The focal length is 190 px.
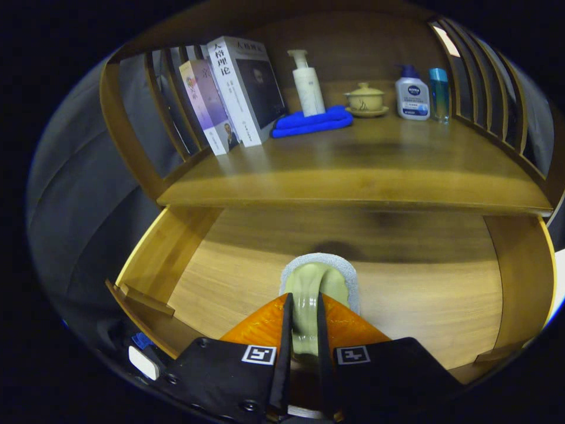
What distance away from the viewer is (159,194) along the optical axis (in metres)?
0.275

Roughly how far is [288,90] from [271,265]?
0.414 meters

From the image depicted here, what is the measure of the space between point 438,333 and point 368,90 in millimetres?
413

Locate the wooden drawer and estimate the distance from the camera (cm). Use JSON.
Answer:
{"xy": [163, 259], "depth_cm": 25.1}

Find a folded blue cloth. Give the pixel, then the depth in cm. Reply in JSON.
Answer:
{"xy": [313, 123], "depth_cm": 27.2}

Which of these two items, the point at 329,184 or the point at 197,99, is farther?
the point at 197,99

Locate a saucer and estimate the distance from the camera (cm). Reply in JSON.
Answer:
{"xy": [369, 113], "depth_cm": 27.2}

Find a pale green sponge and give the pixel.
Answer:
(321,275)

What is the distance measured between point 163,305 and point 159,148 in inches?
11.73

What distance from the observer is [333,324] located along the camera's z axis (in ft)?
0.287

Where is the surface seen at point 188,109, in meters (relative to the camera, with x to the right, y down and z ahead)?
(-0.189, -0.223, 0.286)

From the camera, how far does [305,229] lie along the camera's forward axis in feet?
0.875

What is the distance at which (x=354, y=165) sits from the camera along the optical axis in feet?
0.568

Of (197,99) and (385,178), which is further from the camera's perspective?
(197,99)

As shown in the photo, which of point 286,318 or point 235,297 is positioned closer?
point 286,318

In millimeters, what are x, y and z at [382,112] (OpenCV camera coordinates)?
(169, -208, 267)

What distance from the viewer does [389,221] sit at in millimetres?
228

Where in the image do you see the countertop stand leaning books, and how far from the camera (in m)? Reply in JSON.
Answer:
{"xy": [233, 89], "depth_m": 0.230}

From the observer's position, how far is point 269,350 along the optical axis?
0.062m

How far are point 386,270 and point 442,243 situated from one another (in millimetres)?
86

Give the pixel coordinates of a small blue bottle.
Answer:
[439,94]

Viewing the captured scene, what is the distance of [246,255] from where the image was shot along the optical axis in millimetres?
267

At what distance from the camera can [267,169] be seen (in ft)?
0.713
